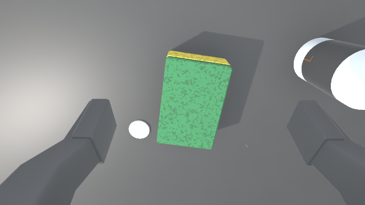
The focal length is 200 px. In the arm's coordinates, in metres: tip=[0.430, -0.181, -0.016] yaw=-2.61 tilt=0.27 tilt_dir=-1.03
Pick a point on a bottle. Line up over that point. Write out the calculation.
Bottle: pixel (334, 69)
Spot straight below the gripper: (195, 71)
Error right in the picture ≈ 0.099 m
Error up in the picture ≈ 0.009 m
Picture right, in the arm's axes = (cos(yaw), sin(yaw)) = (cos(-2.61), sin(-2.61)) = (-0.862, -0.507)
Picture up, in the arm's axes = (-sin(yaw), cos(yaw)) = (0.507, -0.862)
Move = error right × picture right + error up × picture up = 0.099 × (-0.862, -0.507) + 0.009 × (0.507, -0.862) = (-0.081, -0.058) m
New position = tip + move = (0.430, -0.181) + (-0.081, -0.058) = (0.349, -0.239) m
Distance to move = √((-0.081)² + (-0.058)²) = 0.100 m
Lined up before moving (within 0.02 m)? 0.100 ≥ 0.02, so no
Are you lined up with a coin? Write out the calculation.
Coin: pixel (139, 129)
Spot straight below the gripper: (195, 71)
Error right in the picture ≈ -0.061 m
Error up in the picture ≈ -0.078 m
Picture right, in the arm's axes = (cos(yaw), sin(yaw)) = (cos(-2.61), sin(-2.61)) = (-0.862, -0.507)
Picture up, in the arm's axes = (-sin(yaw), cos(yaw)) = (0.507, -0.862)
Move = error right × picture right + error up × picture up = -0.061 × (-0.862, -0.507) + (-0.078) × (0.507, -0.862) = (0.013, 0.098) m
New position = tip + move = (0.430, -0.181) + (0.013, 0.098) = (0.443, -0.083) m
Distance to move = √(0.013² + 0.098²) = 0.099 m
Lined up (within 0.02 m)? 0.099 ≥ 0.02, so no
